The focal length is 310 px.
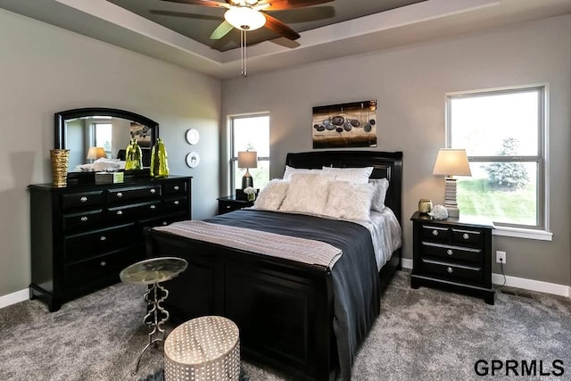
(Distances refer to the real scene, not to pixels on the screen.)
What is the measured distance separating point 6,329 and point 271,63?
12.8 ft

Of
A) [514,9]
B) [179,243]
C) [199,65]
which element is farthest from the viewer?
[199,65]

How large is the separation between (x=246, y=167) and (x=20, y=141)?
2.48 metres

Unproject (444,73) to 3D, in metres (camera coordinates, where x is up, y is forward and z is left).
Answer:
(1.29, 3.38, -1.76)

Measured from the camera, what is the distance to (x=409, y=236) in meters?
3.64

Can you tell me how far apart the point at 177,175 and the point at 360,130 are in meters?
2.61

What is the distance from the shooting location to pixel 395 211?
361cm

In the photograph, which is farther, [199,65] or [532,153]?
[199,65]

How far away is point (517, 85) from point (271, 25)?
2512 mm

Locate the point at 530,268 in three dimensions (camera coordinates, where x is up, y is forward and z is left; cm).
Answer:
(-78, 306, -245)

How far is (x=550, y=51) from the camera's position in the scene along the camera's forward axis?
114 inches

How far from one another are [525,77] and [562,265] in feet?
6.09

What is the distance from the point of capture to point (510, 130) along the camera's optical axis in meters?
3.18

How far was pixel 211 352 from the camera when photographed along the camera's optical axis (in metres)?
1.54

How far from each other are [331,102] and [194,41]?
192cm

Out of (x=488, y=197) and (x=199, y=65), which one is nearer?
(x=488, y=197)

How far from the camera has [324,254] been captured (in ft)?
5.80

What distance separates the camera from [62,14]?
9.24 ft

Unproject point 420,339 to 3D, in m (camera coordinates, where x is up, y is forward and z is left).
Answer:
(-1.08, 2.21, -0.98)

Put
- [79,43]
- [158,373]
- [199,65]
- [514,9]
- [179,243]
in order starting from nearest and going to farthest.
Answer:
1. [158,373]
2. [179,243]
3. [514,9]
4. [79,43]
5. [199,65]

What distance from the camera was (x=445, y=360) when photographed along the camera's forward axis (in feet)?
6.49

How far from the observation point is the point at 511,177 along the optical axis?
319cm
